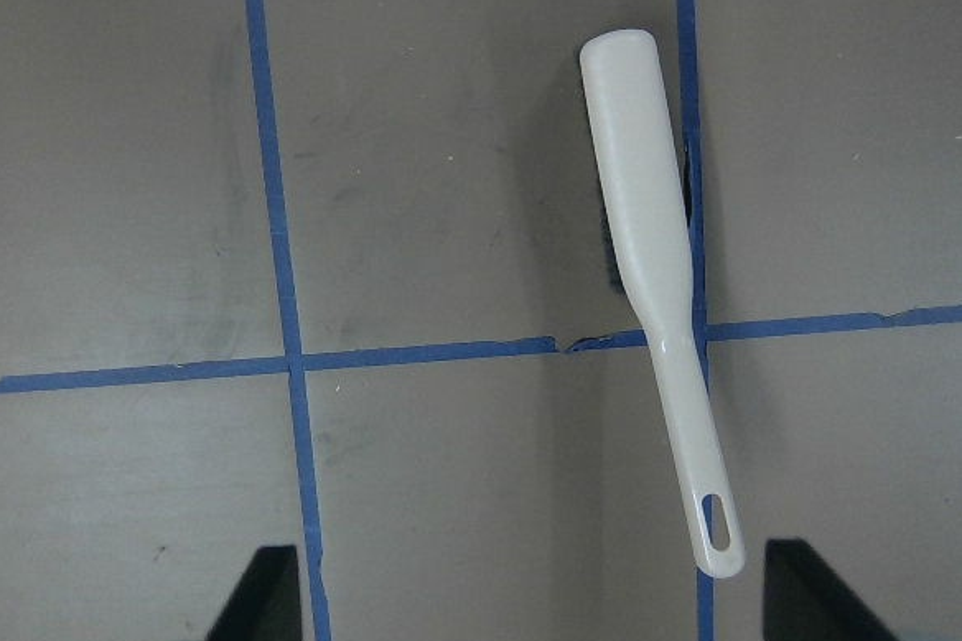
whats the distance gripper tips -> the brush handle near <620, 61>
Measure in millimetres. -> 279 millimetres
